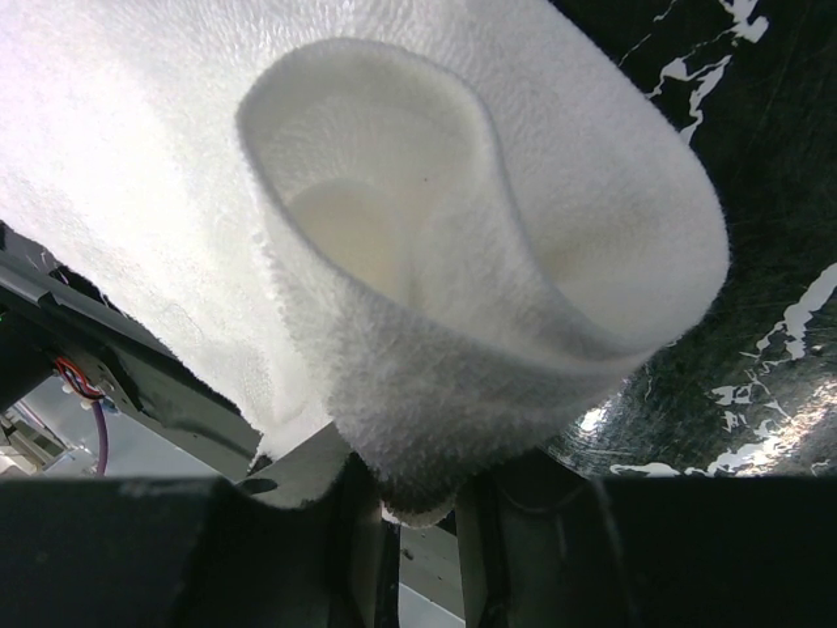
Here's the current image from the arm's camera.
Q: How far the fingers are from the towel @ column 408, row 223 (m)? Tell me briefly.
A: Around 0.060 m to the towel.
